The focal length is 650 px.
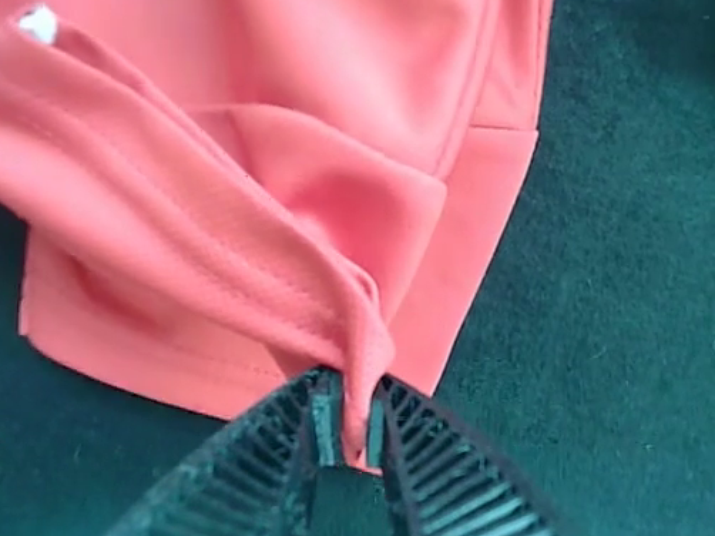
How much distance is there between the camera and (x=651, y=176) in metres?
0.182

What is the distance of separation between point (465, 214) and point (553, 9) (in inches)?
2.40

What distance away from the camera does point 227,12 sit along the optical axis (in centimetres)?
15.1

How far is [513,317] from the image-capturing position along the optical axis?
0.187 meters

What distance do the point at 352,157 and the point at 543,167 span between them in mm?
66

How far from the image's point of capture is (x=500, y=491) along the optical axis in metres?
0.092

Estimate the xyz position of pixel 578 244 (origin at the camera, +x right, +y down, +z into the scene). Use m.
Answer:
(0.063, -0.007, 0.184)

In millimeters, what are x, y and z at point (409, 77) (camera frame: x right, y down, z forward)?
(12, -44, 152)

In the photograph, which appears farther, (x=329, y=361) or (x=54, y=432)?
(x=54, y=432)

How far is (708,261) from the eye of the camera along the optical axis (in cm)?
18.5

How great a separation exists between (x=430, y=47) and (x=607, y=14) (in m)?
0.058

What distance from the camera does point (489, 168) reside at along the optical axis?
0.552ft

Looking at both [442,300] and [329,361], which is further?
[442,300]

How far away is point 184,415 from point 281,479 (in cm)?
10.0

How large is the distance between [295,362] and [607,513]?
4.67 inches

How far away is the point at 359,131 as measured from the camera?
5.74 inches

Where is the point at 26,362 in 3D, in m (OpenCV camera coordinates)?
(-0.093, 0.027, 0.186)

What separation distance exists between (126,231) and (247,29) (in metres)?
0.054

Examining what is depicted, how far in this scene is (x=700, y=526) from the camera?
0.645 feet

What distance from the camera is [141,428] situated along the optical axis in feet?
0.621
